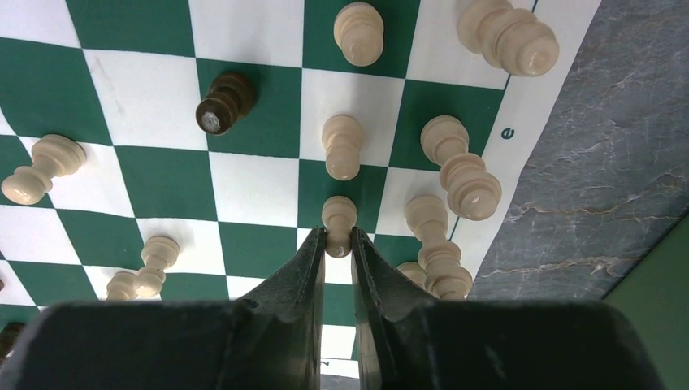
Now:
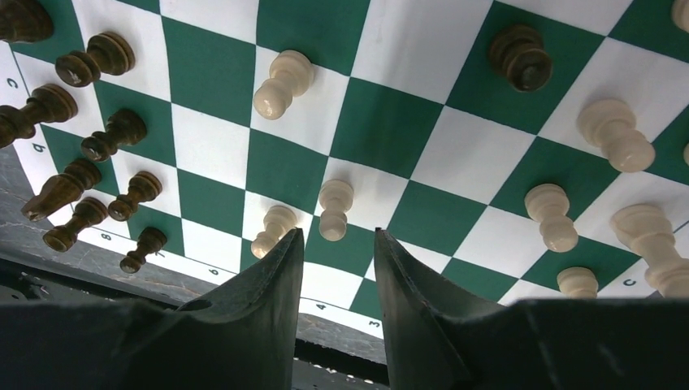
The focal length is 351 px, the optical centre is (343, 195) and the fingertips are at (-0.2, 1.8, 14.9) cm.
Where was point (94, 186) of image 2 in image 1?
out of view
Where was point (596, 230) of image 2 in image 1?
[399, 226]
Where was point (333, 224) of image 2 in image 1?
[144, 282]
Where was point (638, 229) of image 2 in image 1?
[415, 220]
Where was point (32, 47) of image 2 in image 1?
out of view
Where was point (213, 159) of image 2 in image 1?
[36, 244]
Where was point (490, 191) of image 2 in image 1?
[292, 215]
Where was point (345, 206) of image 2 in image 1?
[166, 260]
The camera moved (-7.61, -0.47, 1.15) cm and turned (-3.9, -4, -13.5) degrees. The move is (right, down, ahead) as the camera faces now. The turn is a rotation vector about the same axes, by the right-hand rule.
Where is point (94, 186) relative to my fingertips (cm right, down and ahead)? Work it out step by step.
In image 1: out of view, so can't triangulate
Depth by eye ≈ 19.9 cm
Right of the camera = (x − centre x) × depth ÷ focal length = (94 − 343) × 19.9 ÷ 351 = -14.1 cm
Down from the camera = (y − centre y) × depth ÷ focal length = (186 − 195) × 19.9 ÷ 351 = -0.5 cm
Offset = (right, down, depth) − fingertips = (-14.1, -0.5, 19.9) − (-0.2, 1.8, 14.9) = (-13.9, -2.3, 5.0) cm
Between the fingers? no
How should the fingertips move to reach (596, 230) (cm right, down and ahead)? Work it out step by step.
In image 1: (399, 226)
Lens distortion: small
Without the rotation = (399, 226) rotated by (3.9, 4, 13.5) degrees = (418, 218)
Parallax in x = 418 − 596 = -178 px
Pixels from centre = 418 − 343 = 75 px
Depth = (focal length × move right − pixels from centre × move ahead) ÷ parallax = (351 × (-7.61) − 75 × 1.15) ÷ (-178) = (-2671.11 − 86.25) ÷ (-178) = -2757.36 ÷ (-178) = 15.5 cm
Right of the camera = (x − centre x) × depth ÷ focal length = (596 − 343) × 15.5 ÷ 351 = 11.2 cm
Down from the camera = (y − centre y) × depth ÷ focal length = (230 − 195) × 15.5 ÷ 351 = 1.5 cm
Offset = (right, down, depth) − fingertips = (11.2, 1.5, 15.5) − (-0.2, 1.8, 14.9) = (11.4, -0.3, 0.6) cm
Between the fingers? no
